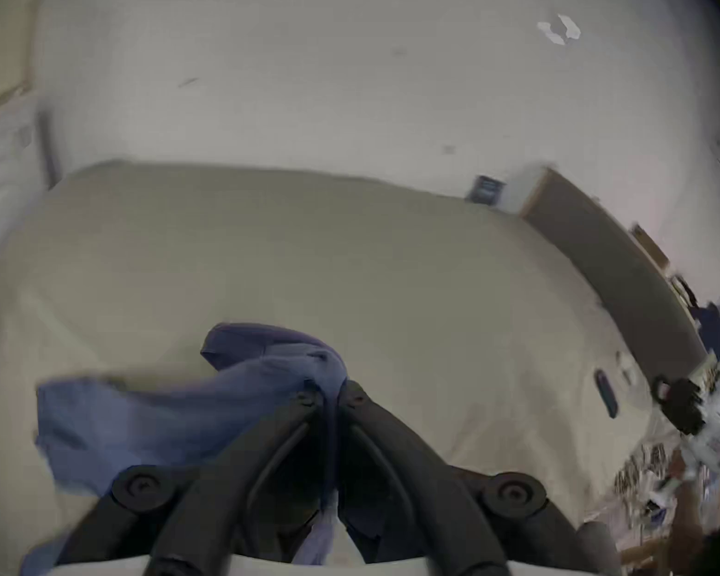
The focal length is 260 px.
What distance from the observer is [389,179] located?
0.974m

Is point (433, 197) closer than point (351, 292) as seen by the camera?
No

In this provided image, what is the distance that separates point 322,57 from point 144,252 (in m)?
0.741

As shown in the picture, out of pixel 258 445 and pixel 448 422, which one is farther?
pixel 448 422

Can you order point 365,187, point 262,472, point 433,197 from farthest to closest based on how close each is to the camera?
1. point 433,197
2. point 365,187
3. point 262,472

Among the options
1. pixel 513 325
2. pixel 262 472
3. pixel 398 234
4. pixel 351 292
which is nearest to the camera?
pixel 262 472

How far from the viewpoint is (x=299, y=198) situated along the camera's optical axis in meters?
0.684

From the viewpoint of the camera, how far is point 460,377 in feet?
1.404

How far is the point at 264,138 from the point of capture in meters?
0.738

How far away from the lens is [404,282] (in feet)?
1.823

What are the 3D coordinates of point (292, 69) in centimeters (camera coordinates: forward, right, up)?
(59.5, -19.0, 66.7)

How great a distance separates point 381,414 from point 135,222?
0.643m

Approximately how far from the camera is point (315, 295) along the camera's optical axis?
0.457 m

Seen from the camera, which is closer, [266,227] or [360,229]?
[266,227]

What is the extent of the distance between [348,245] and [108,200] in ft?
2.161

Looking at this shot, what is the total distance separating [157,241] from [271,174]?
452 millimetres

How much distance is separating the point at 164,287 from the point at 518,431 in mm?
671

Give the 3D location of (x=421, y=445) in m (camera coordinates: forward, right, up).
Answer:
(0.069, 0.020, -0.048)

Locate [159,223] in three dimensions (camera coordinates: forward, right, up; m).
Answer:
(0.453, -0.443, 0.140)

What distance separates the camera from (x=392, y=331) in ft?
1.487

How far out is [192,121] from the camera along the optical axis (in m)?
0.615

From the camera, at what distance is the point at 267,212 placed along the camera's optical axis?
59.2 centimetres

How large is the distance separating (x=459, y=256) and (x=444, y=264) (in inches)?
3.41
